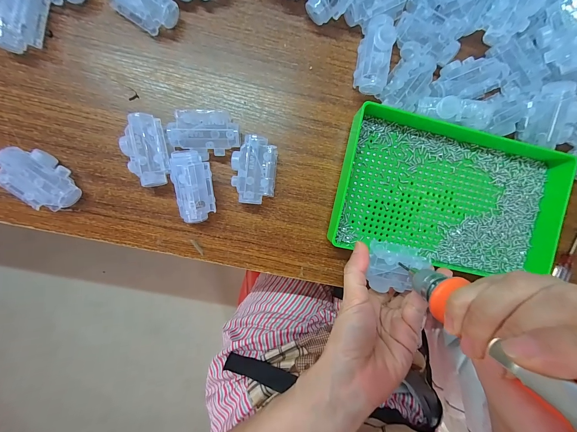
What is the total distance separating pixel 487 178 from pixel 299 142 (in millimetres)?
220

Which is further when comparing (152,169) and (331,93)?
(331,93)

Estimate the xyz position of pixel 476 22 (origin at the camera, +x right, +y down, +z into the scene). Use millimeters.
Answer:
(202, -208, 276)

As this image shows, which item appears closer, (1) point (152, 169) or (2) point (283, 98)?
(1) point (152, 169)

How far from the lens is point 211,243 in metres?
0.29

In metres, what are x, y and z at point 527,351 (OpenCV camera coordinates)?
(0.101, 0.057, 0.109)

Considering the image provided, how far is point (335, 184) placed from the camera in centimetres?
29.8

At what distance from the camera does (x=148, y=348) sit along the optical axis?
1.08 meters

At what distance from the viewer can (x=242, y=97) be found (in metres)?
0.28

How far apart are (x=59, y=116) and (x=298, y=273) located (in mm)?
300

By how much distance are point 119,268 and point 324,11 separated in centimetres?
104.1

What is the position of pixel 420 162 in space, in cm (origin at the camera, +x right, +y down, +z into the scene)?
(14.8, -6.1, 28.9)

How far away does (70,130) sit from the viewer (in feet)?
0.87

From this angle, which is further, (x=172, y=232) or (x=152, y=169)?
(x=172, y=232)

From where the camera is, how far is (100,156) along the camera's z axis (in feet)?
0.89

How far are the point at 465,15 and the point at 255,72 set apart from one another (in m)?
0.23

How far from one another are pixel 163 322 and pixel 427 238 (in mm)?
1172

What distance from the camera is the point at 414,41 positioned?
271mm

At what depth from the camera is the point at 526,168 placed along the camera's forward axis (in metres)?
0.30

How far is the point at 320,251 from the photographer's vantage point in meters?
0.30

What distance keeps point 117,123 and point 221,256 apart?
0.18 m
